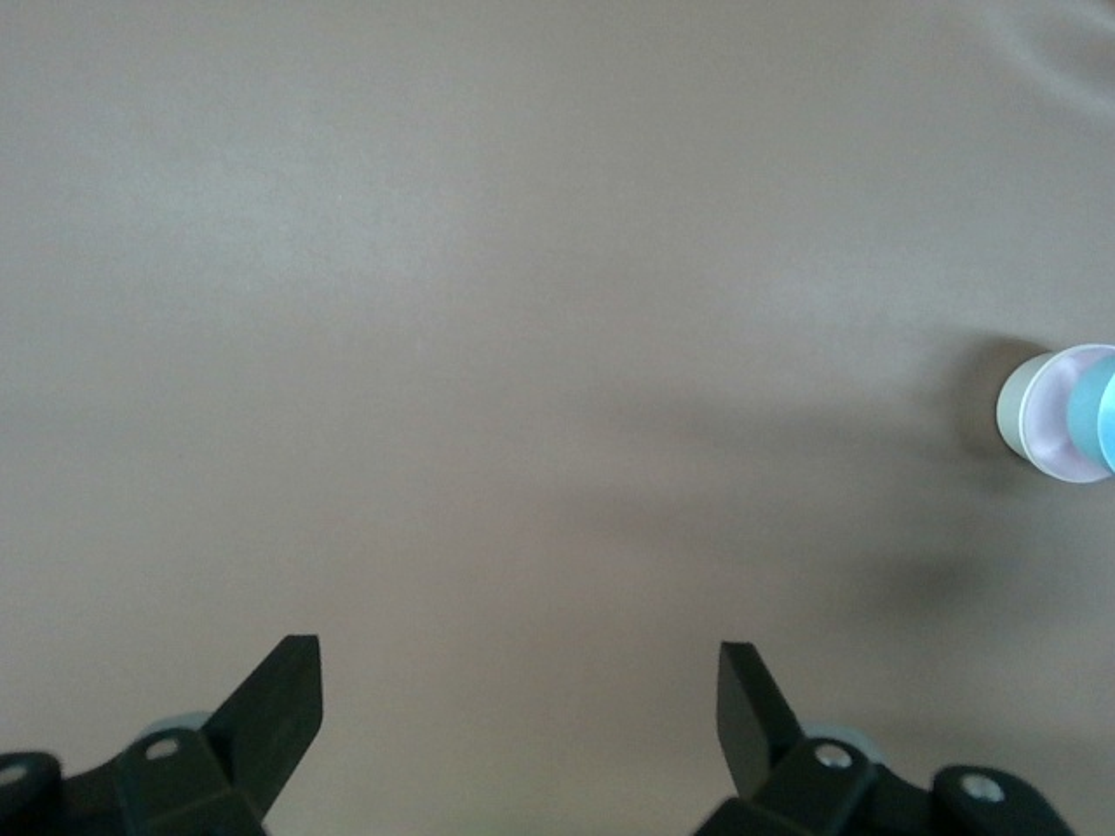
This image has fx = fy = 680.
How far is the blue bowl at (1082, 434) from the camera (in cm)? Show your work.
True size ≈ 7.5 cm
Opposite edges: (1091, 366), (1091, 458)
Size in the image = 458 - 366 = 92 px
Distance = focal length * true size / size in the image = 680 * 7.5 / 92 = 55.4 cm
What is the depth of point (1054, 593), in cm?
64.3
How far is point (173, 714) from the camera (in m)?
0.597
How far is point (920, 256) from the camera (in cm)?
58.5
